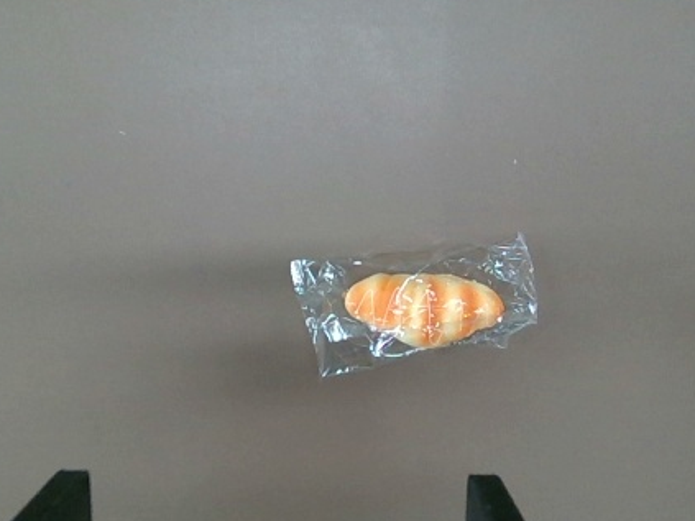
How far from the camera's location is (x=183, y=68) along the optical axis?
527 millimetres

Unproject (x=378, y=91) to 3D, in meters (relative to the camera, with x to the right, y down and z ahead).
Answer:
(0.026, -0.143, 0.535)

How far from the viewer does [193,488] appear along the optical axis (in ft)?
1.955

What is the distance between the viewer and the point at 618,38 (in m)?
0.532

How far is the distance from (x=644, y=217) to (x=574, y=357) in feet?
0.449

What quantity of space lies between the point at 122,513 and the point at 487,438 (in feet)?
1.150

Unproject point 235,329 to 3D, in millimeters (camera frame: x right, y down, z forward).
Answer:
(-100, 62, 569)

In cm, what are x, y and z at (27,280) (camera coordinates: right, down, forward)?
(-28.6, 1.8, 55.7)

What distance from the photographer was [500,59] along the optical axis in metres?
0.533

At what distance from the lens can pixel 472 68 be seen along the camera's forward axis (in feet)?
1.751

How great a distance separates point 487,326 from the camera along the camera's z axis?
54.8 centimetres

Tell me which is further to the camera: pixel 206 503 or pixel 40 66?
pixel 206 503

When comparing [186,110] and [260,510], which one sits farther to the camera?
[260,510]

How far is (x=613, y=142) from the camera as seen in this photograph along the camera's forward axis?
548 mm

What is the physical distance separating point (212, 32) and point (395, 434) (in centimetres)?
38.9

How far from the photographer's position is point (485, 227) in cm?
55.7

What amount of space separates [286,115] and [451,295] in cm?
20.4

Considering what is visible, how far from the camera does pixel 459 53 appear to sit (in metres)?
0.531

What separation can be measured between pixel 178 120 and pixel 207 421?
0.892 ft

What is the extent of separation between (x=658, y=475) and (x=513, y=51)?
1.343 feet

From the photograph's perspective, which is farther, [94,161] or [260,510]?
[260,510]
